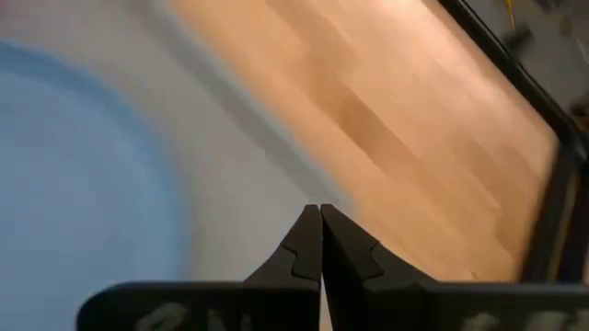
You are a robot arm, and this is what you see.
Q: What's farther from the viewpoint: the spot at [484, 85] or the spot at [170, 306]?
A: The spot at [484, 85].
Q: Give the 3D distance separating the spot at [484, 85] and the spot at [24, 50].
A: 50.1cm.
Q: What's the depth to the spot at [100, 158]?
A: 21.7cm.
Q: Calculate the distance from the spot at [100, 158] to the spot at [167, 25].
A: 13.3cm.
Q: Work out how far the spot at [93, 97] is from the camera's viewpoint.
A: 22.3cm.
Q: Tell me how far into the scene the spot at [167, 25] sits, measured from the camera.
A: 26.3cm.
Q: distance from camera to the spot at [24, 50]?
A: 20.3cm.
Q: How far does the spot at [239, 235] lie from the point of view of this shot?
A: 24.2cm.
